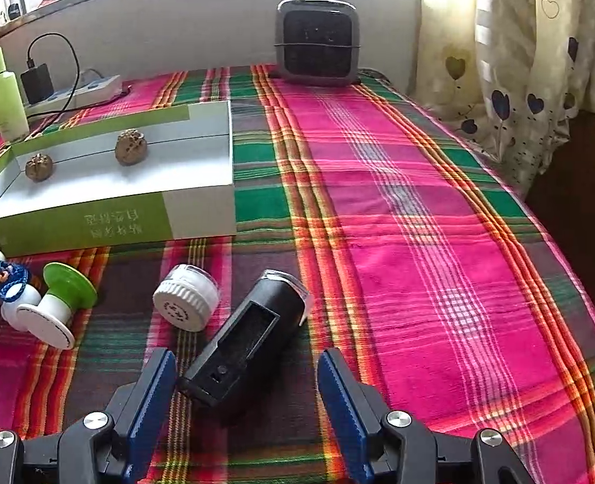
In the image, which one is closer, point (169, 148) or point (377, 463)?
point (377, 463)

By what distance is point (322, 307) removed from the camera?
0.157m

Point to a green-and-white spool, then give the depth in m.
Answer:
[59, 304], 0.121 m

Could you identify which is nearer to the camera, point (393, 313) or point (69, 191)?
point (393, 313)

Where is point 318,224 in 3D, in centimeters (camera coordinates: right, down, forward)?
(1.3, -1.1, 20.3)

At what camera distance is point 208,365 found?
11.2 centimetres

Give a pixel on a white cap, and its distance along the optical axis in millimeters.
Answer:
(186,297), 127 millimeters

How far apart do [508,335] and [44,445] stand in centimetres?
20.5

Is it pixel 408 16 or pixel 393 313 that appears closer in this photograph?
pixel 393 313

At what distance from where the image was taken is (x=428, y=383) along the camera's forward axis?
0.129 m

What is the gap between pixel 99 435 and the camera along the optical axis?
58mm

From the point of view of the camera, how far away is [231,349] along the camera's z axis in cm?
11.7

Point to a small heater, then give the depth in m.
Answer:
(318, 42), 0.397 m

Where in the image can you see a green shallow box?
(59, 230)

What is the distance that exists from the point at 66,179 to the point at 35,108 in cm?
32.2

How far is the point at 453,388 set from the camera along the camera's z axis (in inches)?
4.99

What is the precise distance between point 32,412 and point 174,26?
0.678m

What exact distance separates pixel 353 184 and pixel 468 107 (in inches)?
21.91

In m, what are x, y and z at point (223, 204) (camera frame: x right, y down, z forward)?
(-0.040, -0.021, 0.174)

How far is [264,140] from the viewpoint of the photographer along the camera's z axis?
0.290m

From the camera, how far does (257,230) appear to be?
7.72 inches
